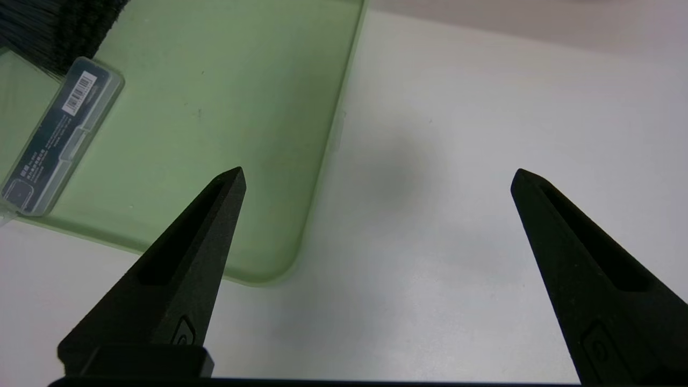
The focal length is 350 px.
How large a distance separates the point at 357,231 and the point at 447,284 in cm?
7.4

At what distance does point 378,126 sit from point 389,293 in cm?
12.2

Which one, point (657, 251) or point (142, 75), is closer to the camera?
point (657, 251)

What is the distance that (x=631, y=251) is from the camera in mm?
240

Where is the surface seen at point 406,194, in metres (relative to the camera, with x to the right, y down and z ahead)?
(0.043, -0.001, 0.255)

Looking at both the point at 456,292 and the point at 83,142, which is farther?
the point at 83,142

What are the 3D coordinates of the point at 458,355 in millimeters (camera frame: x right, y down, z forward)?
(78, 111, 241)

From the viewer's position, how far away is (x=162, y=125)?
0.27 meters

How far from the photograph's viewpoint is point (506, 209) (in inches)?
9.80

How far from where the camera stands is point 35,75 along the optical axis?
0.28 metres

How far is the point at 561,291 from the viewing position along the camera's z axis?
0.286ft

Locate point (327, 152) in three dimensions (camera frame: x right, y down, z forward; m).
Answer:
(-0.015, -0.033, 0.262)

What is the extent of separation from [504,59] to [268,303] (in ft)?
0.83

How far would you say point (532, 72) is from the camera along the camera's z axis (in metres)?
0.26

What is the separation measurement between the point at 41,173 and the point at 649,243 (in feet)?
1.45

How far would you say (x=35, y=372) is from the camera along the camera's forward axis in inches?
10.39

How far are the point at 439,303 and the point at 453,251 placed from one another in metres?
0.04

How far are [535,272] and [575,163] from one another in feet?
0.27

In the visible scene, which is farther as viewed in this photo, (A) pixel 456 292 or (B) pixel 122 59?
(B) pixel 122 59

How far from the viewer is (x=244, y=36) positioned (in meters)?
0.28

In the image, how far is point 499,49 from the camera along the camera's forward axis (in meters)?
0.26
